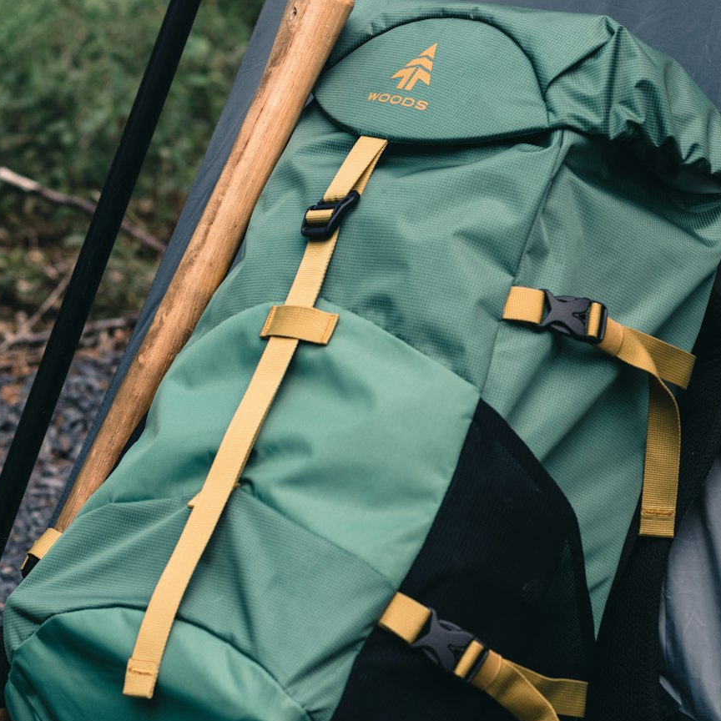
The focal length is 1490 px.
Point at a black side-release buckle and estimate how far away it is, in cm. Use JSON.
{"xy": [447, 646], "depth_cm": 86.4}
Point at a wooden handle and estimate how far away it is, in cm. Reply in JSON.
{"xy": [221, 219], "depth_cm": 109.2}
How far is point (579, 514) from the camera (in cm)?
95.3
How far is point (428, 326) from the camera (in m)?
0.933
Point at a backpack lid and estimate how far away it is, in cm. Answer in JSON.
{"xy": [525, 85], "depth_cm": 98.5}
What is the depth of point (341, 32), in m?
1.099
